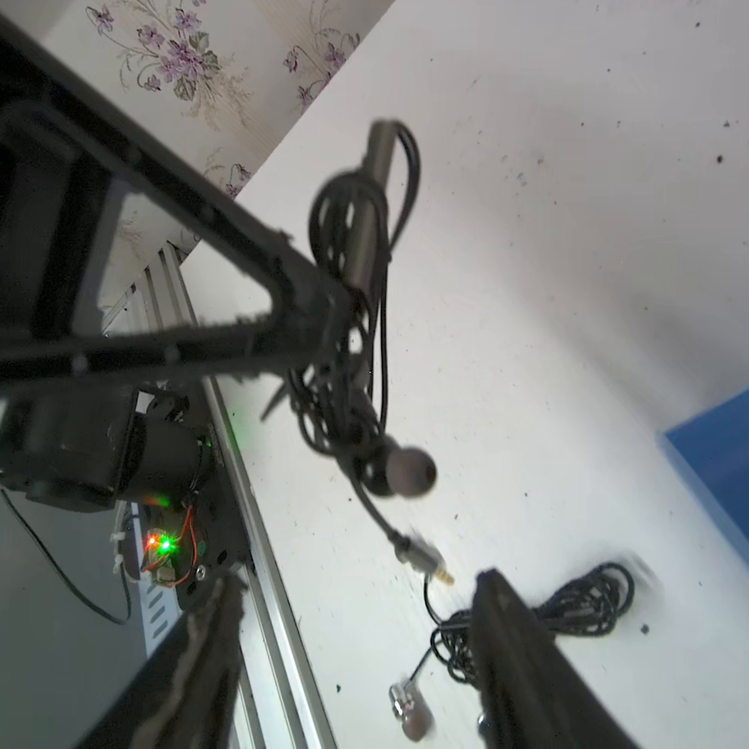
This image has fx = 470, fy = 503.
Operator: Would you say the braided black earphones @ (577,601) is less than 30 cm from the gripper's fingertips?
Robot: Yep.
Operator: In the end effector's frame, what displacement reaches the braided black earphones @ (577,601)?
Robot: 9.9 cm to the right, 10.2 cm down, 7.2 cm forward.
